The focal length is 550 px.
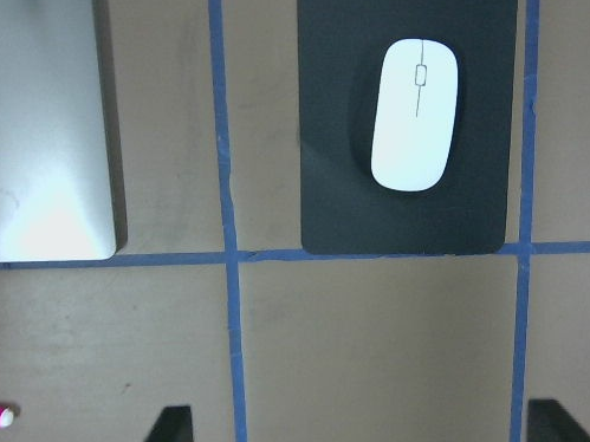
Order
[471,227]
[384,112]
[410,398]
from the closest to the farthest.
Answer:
[384,112] → [471,227] → [410,398]

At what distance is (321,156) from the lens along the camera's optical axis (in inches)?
16.91

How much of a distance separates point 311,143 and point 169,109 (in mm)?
112

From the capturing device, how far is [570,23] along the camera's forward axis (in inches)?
15.92

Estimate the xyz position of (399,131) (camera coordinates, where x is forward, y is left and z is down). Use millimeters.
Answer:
(403, -77, -66)

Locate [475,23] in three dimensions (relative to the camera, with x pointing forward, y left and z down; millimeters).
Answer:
(406, -136, -149)

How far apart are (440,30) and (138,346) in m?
0.350

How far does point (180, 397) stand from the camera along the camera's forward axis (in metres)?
0.473

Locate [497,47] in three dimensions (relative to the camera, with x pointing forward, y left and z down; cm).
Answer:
(40.9, -15.3, -13.1)

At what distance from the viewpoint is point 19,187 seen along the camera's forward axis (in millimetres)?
433

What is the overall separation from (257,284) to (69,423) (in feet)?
0.677

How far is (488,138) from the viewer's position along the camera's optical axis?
423mm

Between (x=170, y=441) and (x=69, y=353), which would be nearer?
(x=170, y=441)

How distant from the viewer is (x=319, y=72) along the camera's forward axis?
0.417 meters

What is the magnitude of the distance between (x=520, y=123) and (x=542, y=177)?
4.7 centimetres

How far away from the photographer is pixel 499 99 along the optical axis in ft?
1.367

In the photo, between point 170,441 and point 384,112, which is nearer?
point 170,441

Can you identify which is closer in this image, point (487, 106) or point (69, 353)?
point (487, 106)

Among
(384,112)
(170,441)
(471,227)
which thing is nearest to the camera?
(170,441)

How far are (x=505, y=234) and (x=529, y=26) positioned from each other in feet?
0.527

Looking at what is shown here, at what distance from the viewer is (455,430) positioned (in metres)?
0.473

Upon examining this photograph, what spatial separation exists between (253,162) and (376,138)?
0.098 meters

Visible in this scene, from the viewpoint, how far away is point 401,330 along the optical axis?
45.6 centimetres
